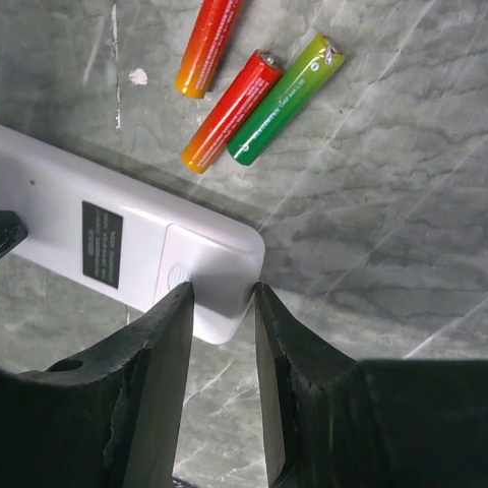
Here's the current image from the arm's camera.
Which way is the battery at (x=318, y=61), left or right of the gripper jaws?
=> For the battery at (x=318, y=61), it's right.
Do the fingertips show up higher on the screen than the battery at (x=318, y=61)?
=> No.
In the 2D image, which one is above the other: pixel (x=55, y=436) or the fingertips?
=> In the 2D image, the fingertips are above pixel (x=55, y=436).
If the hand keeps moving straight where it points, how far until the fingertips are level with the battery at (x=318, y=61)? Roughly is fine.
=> 2 cm.
